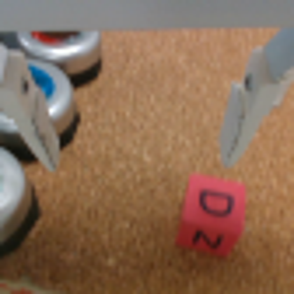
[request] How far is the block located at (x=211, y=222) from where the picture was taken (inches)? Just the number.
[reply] 8.3
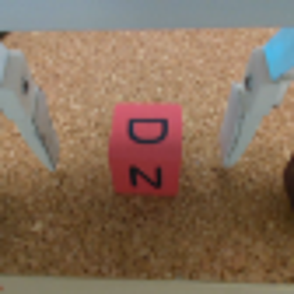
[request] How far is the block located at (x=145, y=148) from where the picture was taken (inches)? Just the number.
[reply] 6.8
